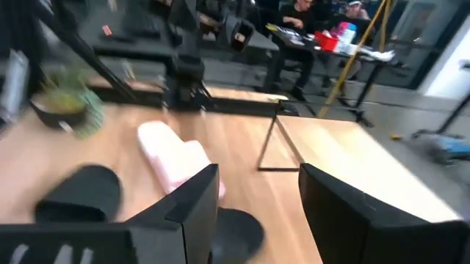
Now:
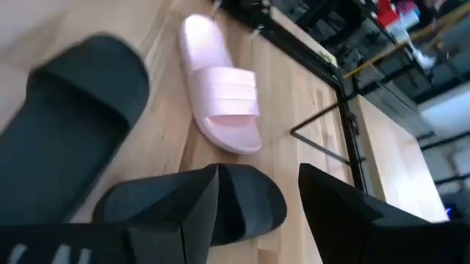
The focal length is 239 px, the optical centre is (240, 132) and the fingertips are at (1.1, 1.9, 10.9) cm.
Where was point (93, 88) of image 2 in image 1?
[76, 200]
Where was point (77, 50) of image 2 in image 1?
[65, 182]
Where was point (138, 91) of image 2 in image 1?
[111, 191]
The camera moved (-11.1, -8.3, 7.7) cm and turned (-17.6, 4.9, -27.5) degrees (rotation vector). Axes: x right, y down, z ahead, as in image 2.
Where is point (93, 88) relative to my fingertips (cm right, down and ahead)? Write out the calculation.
Same point in image 1: (76, 200)
Lens distortion: small
With the camera's turn undone = (76, 200) rotated by (17.6, -4.9, 27.5) degrees = (46, 35)
Shift in y = 35 - 88 = -53 px
Pixels from centre = 35 - 132 = -97 px
Depth = (focal length * move down - pixels from centre * move ahead) / shift = (239 * (-8.3) - (-97) * 7.7) / (-53) = (-1983.7 - (-746.9)) / (-53) = -1236.8 / (-53) = 23.3 cm
Right of the camera: about -14.5 cm
Down from the camera: about -4.4 cm
Offset = (right, down, depth) - fingertips = (-14.5, -4.4, 23.3) - (1.1, 1.9, 10.9) = (-15.6, -6.3, 12.4) cm
Between the fingers? no
